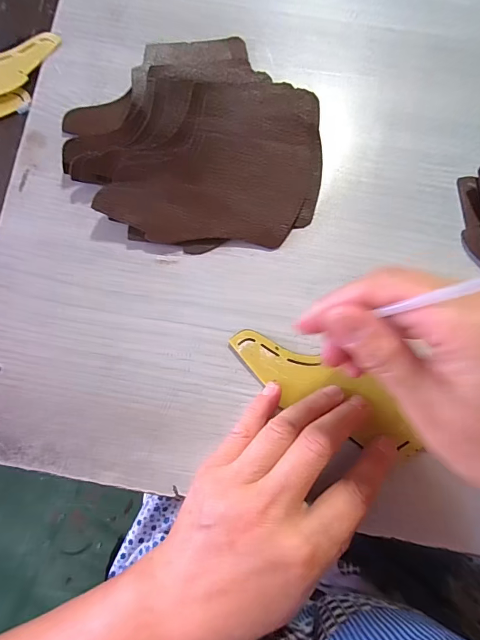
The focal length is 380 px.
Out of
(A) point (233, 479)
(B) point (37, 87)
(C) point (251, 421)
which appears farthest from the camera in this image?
(B) point (37, 87)

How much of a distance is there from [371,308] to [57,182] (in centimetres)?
23.5

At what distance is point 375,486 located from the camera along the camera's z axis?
20.4 cm

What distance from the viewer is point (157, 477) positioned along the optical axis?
0.23 metres

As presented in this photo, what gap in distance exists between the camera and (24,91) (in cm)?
28.6

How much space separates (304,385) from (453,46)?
0.28 metres

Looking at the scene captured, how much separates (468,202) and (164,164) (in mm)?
214

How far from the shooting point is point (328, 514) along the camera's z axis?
0.626ft

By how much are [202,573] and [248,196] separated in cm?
22.4

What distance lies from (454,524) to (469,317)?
0.535 feet

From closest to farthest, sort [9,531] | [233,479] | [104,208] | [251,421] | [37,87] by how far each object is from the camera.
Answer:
[233,479] → [251,421] → [104,208] → [37,87] → [9,531]

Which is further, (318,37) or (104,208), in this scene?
(318,37)

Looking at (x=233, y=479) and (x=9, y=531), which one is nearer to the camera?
(x=233, y=479)

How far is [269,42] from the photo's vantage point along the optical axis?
0.29 metres

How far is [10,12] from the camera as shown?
0.30m

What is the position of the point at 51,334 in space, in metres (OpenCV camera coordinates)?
(-0.126, 0.009, 0.252)

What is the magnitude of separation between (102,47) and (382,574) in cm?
48.0

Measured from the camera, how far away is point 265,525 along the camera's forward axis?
0.18 m

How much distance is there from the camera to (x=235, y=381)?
0.811ft

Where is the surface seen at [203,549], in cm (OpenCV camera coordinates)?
(-1.9, 11.9, 19.5)

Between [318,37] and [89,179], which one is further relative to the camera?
[318,37]

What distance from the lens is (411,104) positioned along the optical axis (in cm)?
28.7

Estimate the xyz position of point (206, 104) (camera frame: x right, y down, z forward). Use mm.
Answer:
(-23, -145, 256)
